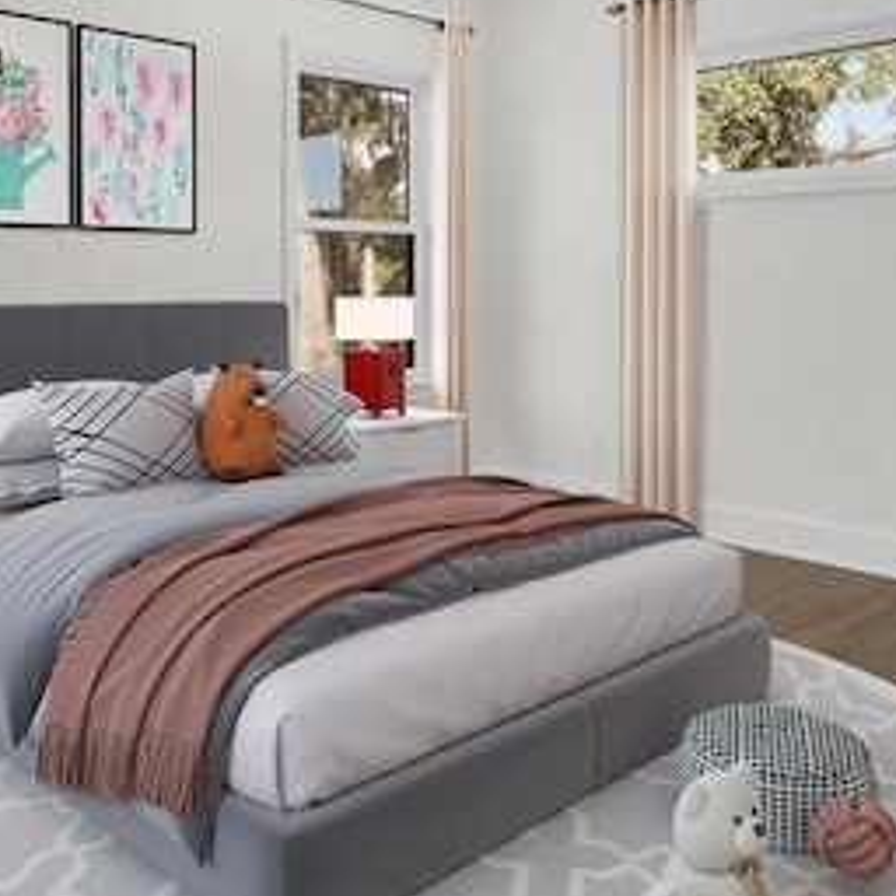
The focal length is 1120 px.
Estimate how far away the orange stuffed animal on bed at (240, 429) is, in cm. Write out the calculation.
Endpoints: (240, 362), (240, 481)
Physical span ≈ 37.9 cm
Span in the image = 481 − 362 = 119 px
Distance from the camera = focal length × physical span ÷ span in the image = 1120 × 37.9 ÷ 119 = 356.7 cm
